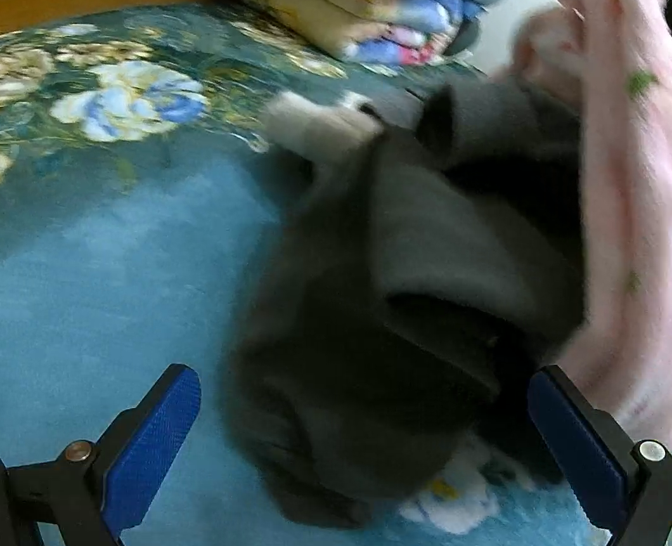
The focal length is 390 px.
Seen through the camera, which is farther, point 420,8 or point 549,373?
point 420,8

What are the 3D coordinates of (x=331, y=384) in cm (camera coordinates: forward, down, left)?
(20.6, 6.1, 0.3)

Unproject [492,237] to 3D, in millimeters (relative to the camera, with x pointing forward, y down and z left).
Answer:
(160, -15, -69)

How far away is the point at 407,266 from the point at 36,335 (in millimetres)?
234

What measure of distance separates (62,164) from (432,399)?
366 millimetres

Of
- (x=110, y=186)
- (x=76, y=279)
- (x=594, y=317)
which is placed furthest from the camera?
(x=110, y=186)

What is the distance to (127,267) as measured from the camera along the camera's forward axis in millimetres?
260

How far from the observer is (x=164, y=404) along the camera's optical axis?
8.9 centimetres

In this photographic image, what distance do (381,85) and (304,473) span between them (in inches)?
27.54

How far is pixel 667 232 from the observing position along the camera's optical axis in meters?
0.100

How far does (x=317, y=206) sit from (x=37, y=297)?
0.684 feet

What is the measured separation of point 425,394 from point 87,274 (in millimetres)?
241

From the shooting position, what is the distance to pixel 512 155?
0.166m

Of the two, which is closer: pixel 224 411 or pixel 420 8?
pixel 224 411

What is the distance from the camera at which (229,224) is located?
326 mm

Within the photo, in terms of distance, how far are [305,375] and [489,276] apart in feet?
0.378

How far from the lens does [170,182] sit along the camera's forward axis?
13.03 inches

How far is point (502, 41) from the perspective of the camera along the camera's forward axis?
1230 millimetres

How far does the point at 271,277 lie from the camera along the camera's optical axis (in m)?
0.245

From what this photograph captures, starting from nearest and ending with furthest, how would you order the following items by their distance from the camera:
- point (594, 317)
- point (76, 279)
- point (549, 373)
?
point (549, 373), point (594, 317), point (76, 279)

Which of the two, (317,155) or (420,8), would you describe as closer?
(317,155)

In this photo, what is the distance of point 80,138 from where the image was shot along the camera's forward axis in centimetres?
32.0

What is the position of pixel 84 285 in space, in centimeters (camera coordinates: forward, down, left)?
(23.5, 1.0, 18.0)
